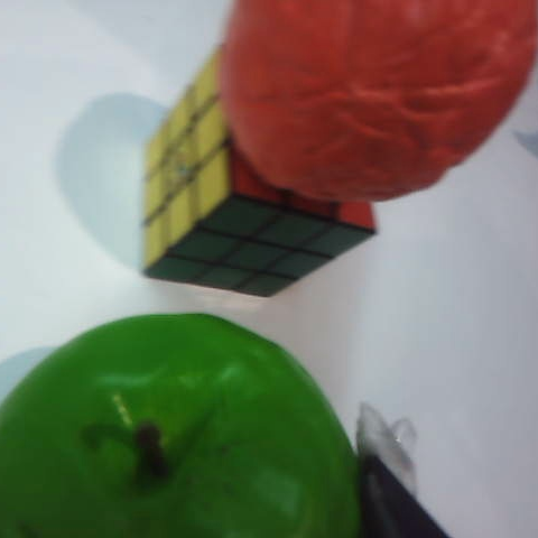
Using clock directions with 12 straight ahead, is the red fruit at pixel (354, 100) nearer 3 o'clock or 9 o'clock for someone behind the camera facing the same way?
3 o'clock

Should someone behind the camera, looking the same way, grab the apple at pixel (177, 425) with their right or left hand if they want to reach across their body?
right

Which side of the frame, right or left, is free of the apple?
right

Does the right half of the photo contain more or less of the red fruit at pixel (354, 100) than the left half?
more

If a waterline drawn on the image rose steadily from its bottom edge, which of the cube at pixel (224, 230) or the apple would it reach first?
the apple

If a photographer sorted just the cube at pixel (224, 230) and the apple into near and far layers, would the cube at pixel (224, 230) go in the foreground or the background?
the background

